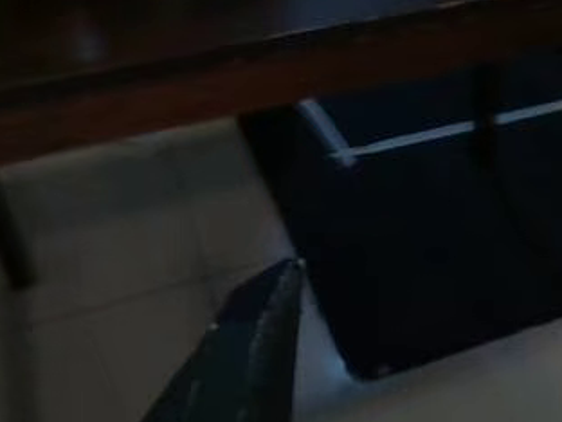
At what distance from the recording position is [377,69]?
58.1 centimetres

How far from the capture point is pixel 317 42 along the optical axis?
1.816ft

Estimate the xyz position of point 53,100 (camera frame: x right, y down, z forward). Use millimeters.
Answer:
(-155, -77, 535)

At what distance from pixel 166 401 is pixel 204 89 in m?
0.485

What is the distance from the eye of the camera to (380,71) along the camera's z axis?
0.584 m

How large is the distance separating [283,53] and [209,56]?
54 mm

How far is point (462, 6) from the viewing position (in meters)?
0.566

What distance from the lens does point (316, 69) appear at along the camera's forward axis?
0.566 m

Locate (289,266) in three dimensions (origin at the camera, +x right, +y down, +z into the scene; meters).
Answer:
(0.002, 0.008, 0.115)

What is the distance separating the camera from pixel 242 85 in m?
0.561

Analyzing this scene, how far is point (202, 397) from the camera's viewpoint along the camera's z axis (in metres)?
0.082

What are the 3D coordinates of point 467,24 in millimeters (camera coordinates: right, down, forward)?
(149, -150, 574)

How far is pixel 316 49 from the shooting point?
55.7 cm

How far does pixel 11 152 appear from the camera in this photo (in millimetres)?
556
